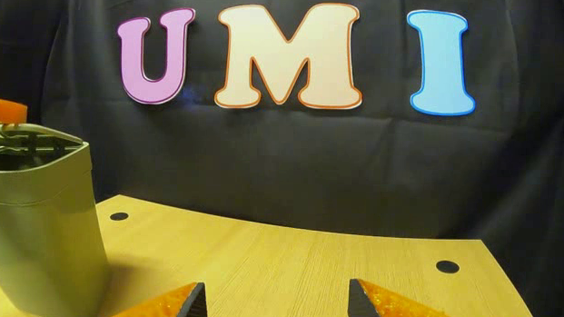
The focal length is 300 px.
Work out how far point (258, 6) is from the camera's viewpoint. Report lengths in inches. Roughly is fine. Tell me briefly. Looks like 25 in.
Locate the wooden table and estimate the distance from the camera (inches). Answer 'unknown' if you can't see it. (288, 275), 19 in
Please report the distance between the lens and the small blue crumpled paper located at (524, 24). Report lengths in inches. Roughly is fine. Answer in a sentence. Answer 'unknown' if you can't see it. unknown
Next: point (75, 133) or point (452, 214), which is closer to the camera? Answer in a sentence. The closer one is point (452, 214).
